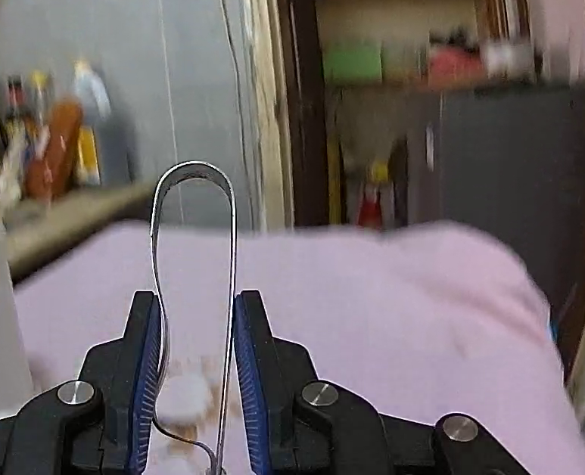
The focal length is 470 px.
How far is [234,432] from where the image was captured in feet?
0.839

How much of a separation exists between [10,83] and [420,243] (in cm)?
86.9

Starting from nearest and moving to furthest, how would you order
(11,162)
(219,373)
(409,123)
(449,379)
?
(449,379), (219,373), (11,162), (409,123)

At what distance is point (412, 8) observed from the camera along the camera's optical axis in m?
1.876

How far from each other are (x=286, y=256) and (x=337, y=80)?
1580mm

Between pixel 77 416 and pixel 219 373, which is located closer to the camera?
pixel 77 416

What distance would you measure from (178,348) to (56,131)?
611mm

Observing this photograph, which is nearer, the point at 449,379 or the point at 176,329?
the point at 449,379

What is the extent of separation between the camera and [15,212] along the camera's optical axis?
709 mm

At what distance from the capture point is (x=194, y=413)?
0.885 feet

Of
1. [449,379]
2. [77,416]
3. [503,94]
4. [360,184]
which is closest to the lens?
[77,416]

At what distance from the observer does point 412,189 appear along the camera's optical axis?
1.528 m

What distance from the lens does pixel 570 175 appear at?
110.7cm

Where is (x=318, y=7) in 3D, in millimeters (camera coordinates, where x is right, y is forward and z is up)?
(154, 1928, 1027)

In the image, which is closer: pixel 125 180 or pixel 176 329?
pixel 176 329

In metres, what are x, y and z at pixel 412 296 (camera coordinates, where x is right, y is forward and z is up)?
(0.103, 0.387, -0.051)

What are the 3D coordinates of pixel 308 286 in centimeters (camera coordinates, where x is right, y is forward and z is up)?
(1.5, 42.1, -4.4)

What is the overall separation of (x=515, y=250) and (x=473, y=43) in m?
1.081

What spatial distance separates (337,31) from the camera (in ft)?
6.449

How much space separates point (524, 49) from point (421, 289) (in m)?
1.278

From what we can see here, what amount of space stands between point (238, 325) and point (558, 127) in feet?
4.073

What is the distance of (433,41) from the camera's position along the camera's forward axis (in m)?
1.857

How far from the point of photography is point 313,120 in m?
1.556
